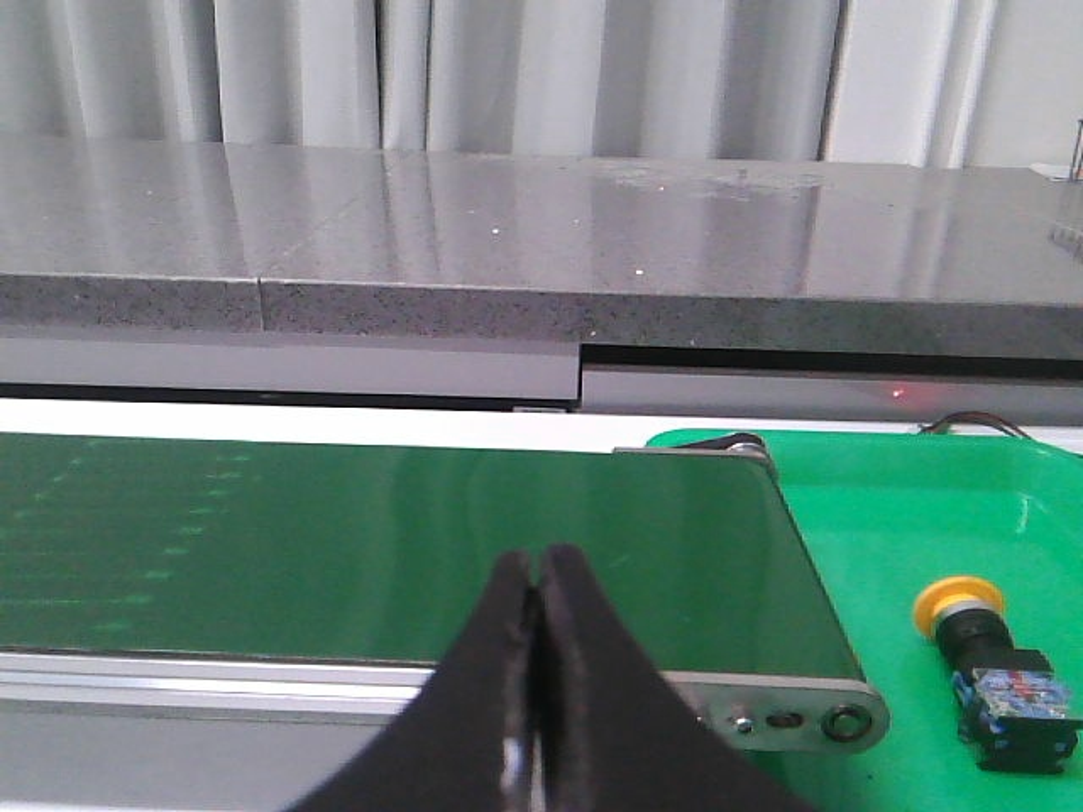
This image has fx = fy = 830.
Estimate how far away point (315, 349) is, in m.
0.597
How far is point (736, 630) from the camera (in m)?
0.294
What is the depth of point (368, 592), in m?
0.311
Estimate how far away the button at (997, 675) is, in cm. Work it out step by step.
Real span ~ 3.8 cm
Endpoints: (956, 701), (1037, 651)
Span in the image = sqrt((1037 - 956)**2 + (701 - 651)**2) = 95 px
Distance from the camera = focal length * real span / span in the image = 830 * 3.8 / 95 = 33.2 cm
